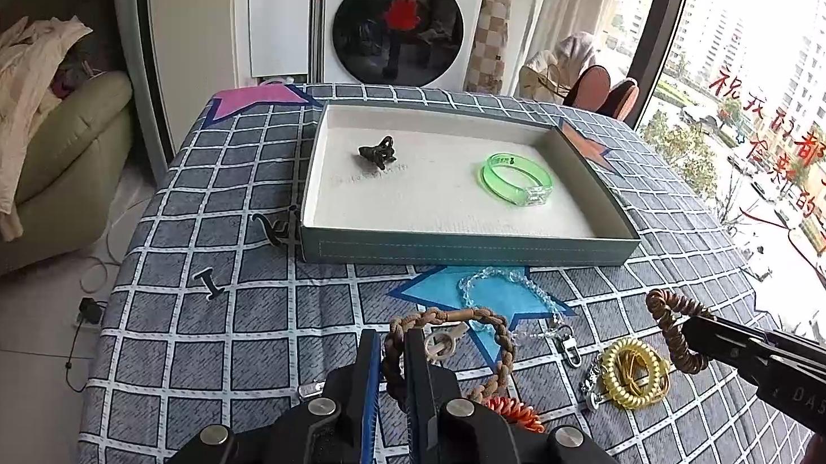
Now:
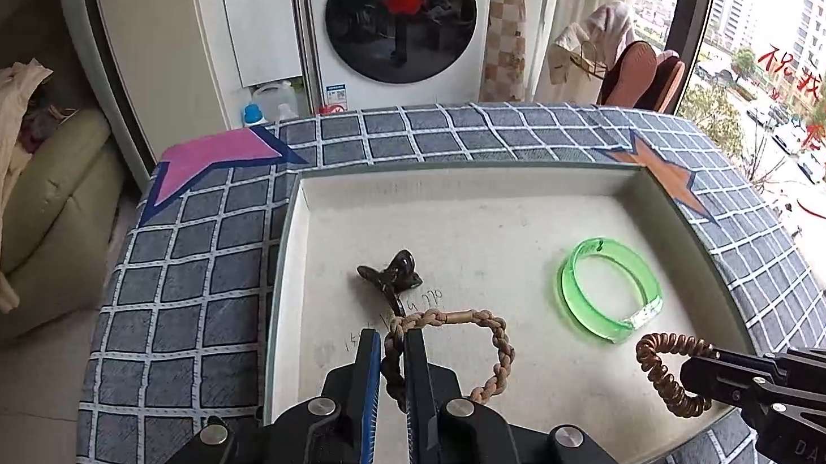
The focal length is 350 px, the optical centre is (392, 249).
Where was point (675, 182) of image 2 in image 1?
[590, 149]
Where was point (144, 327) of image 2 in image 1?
[207, 176]
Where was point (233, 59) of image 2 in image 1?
[249, 50]
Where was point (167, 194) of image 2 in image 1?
[222, 114]
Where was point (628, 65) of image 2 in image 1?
[585, 85]
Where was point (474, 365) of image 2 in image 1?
[423, 196]
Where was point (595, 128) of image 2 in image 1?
[531, 112]
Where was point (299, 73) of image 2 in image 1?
[304, 71]
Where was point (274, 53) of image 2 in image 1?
[286, 50]
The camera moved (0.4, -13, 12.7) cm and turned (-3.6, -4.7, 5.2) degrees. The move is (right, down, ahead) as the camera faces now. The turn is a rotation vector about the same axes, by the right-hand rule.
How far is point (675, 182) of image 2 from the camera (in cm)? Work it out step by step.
In image 1: (590, 149)
Lens distortion: too large to triangulate
Depth by eye ~ 28.4 cm
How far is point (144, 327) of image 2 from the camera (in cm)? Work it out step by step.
In image 1: (207, 176)
Lens distortion: too large to triangulate
Depth by eye ~ 19.1 cm
